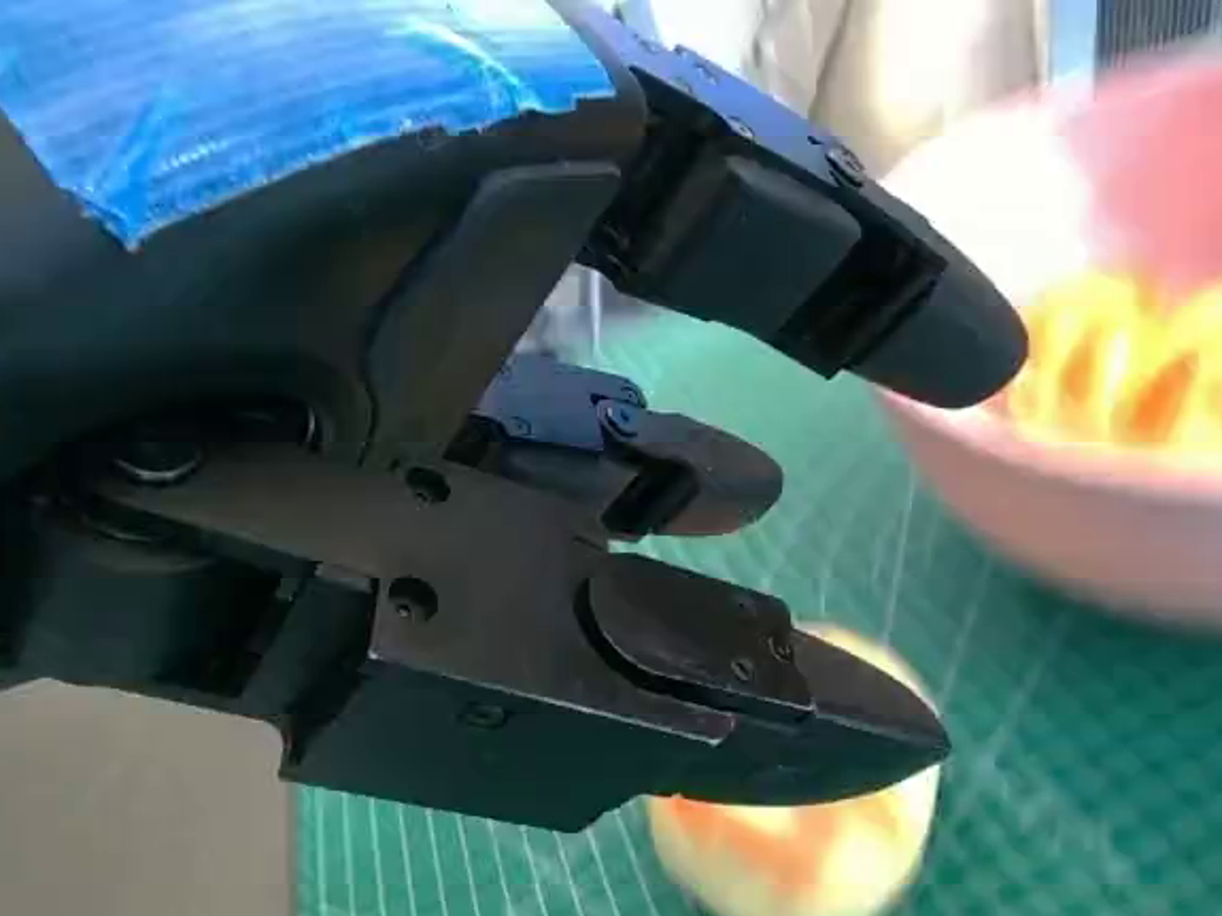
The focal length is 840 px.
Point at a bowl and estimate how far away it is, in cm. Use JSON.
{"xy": [1148, 171], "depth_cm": 28.0}
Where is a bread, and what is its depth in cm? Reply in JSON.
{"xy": [808, 876], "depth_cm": 18.4}
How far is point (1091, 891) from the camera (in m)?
0.191
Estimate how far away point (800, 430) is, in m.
0.342
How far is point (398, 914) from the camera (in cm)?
24.7
